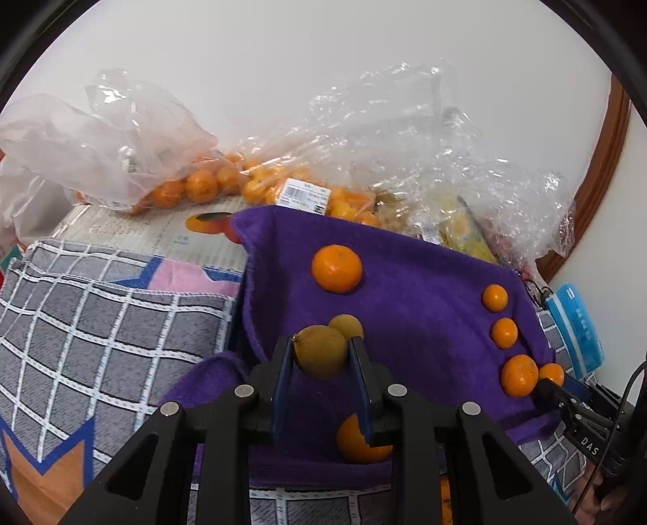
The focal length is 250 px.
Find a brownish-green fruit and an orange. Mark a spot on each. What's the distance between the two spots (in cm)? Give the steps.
Brownish-green fruit: pixel (320, 350), depth ≈ 10.9 cm
Orange: pixel (336, 268), depth ≈ 19.2 cm
Difference in the image plane ≈ 4.3 cm
Depth difference = 19.2 - 10.9 = 8.3 cm
Distance = √(difference in the image plane² + depth difference²) = √(4.3² + 8.3²) = 9.3 cm
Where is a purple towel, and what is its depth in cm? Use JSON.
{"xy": [424, 306], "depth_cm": 22.5}
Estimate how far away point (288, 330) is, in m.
0.172
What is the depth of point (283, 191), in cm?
26.3
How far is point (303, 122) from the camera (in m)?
0.237
